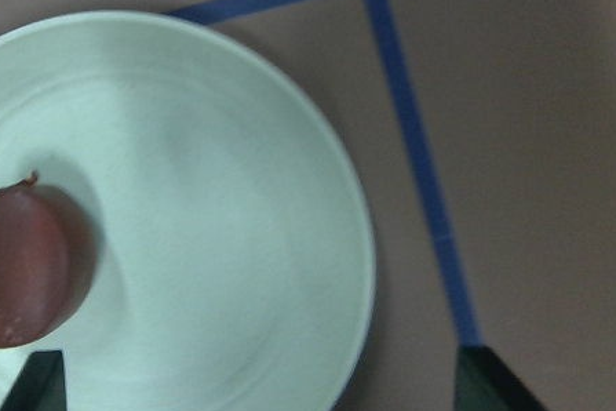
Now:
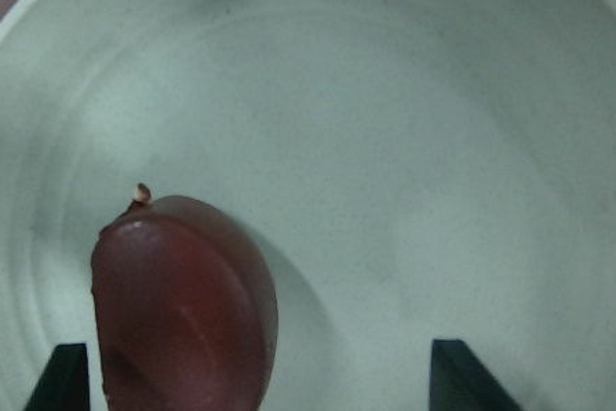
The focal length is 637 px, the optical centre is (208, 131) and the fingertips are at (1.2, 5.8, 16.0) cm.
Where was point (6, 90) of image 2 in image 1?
out of view
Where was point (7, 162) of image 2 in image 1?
out of view
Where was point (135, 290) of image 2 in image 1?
[2, 232]
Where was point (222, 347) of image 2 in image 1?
[39, 283]
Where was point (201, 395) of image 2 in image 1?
[18, 306]
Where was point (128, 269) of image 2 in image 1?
[2, 219]
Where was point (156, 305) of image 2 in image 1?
[10, 246]
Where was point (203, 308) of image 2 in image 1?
[36, 256]
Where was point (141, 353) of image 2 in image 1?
out of view
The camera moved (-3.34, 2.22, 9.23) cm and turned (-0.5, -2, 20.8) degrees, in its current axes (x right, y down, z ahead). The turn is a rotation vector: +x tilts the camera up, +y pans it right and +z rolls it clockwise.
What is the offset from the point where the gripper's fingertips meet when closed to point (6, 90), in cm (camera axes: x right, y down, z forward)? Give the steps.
Same point in image 1: out of view, so can't triangulate
Estimated depth ≈ 16.3 cm
Right of the camera = (x - centre x) × depth / focal length = (6 - 208) × 16.3 / 637 = -5.2 cm
Down from the camera = (y - centre y) × depth / focal length = (90 - 131) × 16.3 / 637 = -1.0 cm
From the fingertips = (right, down, depth) - fingertips = (-5.2, -1.0, 16.3) - (1.2, 5.8, 16.0) = (-6.4, -6.8, 0.3) cm
Is that point where the fingertips would close? no
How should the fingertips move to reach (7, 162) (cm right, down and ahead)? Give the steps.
Same point in image 1: out of view, so can't triangulate
Estimated depth ≈ 17.1 cm
Right of the camera = (x - centre x) × depth / focal length = (7 - 208) × 17.1 / 637 = -5.4 cm
Down from the camera = (y - centre y) × depth / focal length = (162 - 131) × 17.1 / 637 = 0.8 cm
From the fingertips = (right, down, depth) - fingertips = (-5.4, 0.8, 17.1) - (1.2, 5.8, 16.0) = (-6.6, -5.0, 1.1) cm
Is that point where the fingertips would close? no
